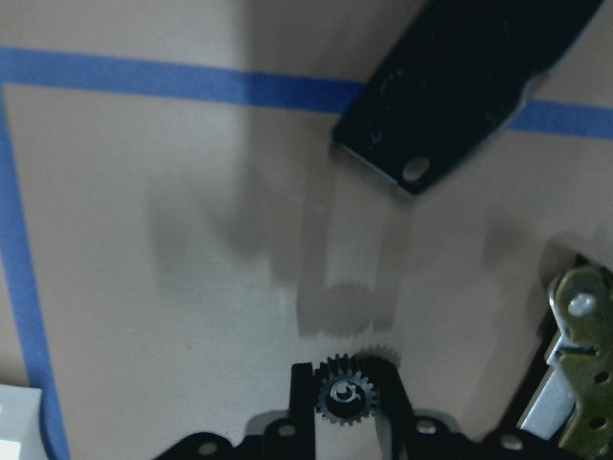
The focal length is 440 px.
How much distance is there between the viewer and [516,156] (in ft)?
0.477

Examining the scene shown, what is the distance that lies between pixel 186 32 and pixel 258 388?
0.135 metres

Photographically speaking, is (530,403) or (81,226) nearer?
(81,226)

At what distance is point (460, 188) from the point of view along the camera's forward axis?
5.86 inches

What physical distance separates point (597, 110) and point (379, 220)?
7.7 centimetres

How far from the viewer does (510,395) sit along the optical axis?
194 mm

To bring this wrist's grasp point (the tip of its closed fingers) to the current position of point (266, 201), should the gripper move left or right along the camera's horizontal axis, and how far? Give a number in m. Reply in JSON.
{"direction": "left", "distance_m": 0.026}

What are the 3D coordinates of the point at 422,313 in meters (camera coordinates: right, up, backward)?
(0.044, -0.032, -0.171)

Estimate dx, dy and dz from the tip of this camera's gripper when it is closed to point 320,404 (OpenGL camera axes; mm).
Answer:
(-9, -2, 9)

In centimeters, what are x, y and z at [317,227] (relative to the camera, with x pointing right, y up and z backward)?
(0.3, 0.1, -15.2)

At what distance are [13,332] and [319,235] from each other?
0.118m

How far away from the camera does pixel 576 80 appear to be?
0.136 m

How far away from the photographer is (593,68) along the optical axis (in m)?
0.135

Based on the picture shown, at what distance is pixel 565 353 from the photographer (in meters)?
0.164

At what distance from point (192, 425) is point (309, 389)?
0.079m

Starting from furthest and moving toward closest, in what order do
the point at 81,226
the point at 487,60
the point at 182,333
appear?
the point at 182,333, the point at 81,226, the point at 487,60

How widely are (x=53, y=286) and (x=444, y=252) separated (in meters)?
0.139

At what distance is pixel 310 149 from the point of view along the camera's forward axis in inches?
5.49

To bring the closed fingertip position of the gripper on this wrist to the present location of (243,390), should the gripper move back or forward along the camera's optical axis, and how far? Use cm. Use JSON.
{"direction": "forward", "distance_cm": 2.3}

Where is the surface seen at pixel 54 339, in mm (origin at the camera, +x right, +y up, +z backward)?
(-95, -40, -165)

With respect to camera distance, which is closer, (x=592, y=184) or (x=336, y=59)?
(x=336, y=59)

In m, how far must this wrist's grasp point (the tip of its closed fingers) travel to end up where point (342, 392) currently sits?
0.005

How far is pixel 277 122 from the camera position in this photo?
13.5 centimetres

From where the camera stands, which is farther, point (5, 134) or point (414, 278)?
point (414, 278)

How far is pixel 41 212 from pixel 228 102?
0.071 metres

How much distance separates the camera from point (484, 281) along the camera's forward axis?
166 mm

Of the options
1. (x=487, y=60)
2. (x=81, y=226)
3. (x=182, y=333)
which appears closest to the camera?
(x=487, y=60)
